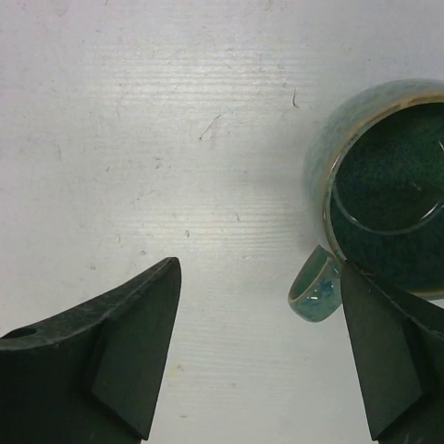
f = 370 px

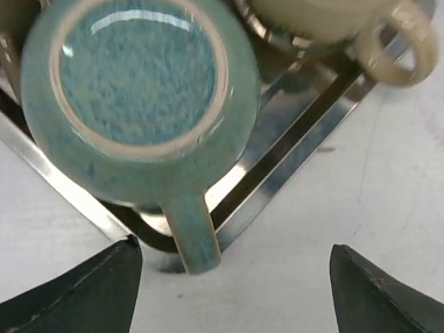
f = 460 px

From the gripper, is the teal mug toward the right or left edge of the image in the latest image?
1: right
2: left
2
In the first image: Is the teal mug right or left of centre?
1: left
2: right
2
